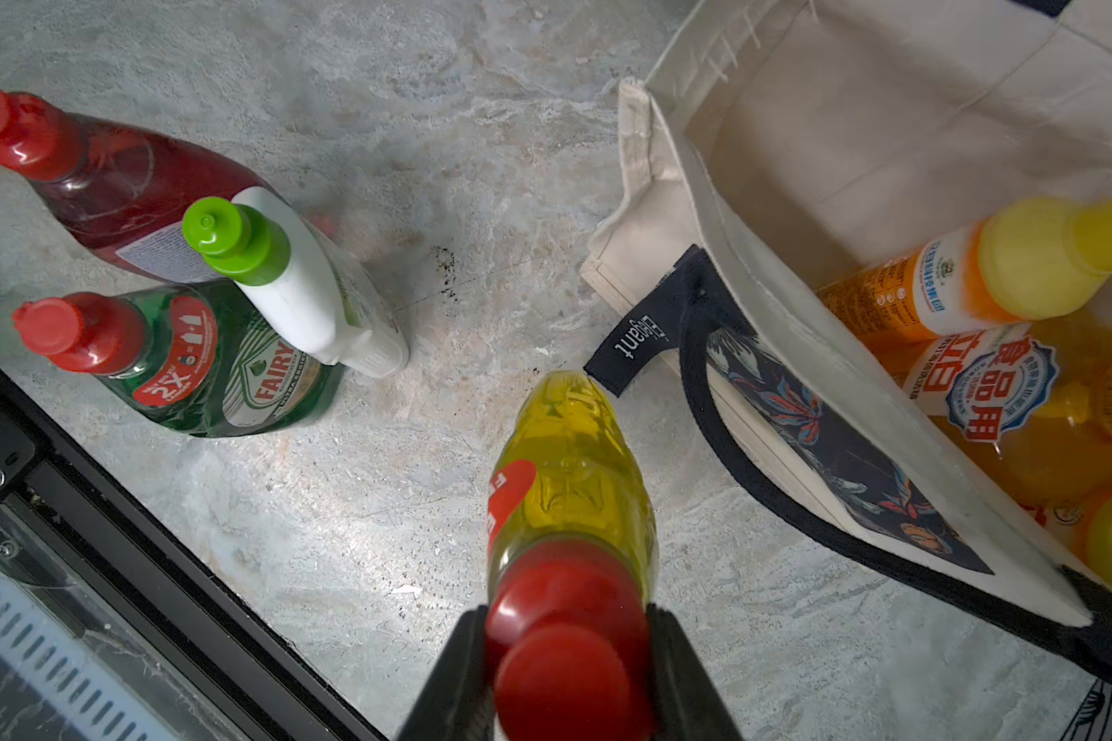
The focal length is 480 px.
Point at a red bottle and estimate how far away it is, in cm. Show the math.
Location: (120, 179)
Edges: (81, 243), (118, 123)
Apparent size = sqrt((118 - 81)^2 + (243 - 123)^2) = 126 px
Real size ≈ 6.2 cm
Depth = focal length * real size / apparent size = 480 * 6.2 / 126 = 23.6 cm
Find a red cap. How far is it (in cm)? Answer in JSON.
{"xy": [25, 135], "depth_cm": 18.8}
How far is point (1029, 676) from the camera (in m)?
0.413
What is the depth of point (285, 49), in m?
0.408
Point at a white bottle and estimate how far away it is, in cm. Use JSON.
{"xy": [299, 276], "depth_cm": 22.9}
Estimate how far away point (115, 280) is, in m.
0.380
